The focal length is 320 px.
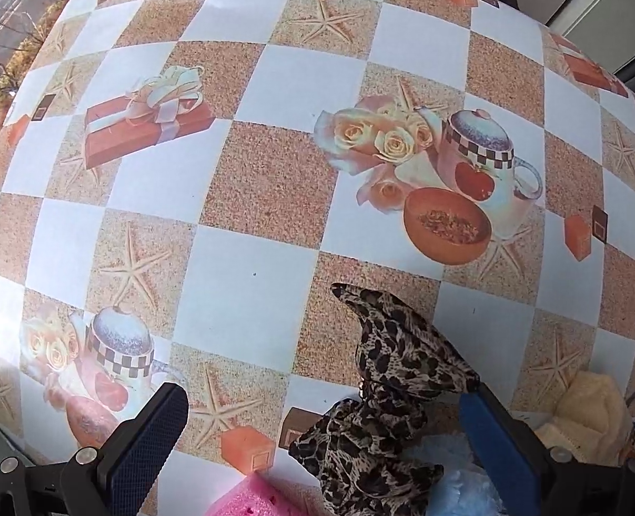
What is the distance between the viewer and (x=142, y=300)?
15.7 cm

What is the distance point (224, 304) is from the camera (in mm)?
157

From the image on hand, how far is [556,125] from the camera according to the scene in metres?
0.173

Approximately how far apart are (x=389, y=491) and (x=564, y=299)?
0.157 m

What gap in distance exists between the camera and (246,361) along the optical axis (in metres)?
0.154

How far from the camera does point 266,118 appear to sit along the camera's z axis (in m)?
0.170

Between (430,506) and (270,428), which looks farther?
(270,428)

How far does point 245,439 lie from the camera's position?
148 mm

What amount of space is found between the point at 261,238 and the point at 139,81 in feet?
0.481

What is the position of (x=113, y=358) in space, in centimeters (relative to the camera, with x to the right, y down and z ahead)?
(-11.8, 5.5, 15.2)

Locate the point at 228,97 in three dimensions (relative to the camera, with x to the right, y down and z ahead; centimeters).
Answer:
(-5.2, -9.7, 17.1)

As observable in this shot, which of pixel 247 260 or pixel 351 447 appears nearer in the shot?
pixel 351 447

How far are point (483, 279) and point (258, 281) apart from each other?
121mm

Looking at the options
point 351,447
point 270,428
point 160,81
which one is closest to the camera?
point 351,447

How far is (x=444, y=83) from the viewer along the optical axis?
0.174 meters

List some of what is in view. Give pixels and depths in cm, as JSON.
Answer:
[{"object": "checkered table", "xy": [256, 187], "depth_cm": 16.5}, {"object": "crumpled leopard-print scrunchie", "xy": [383, 434], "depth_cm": 10.8}]

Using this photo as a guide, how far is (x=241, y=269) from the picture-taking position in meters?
0.160

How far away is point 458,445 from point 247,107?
21.7 centimetres
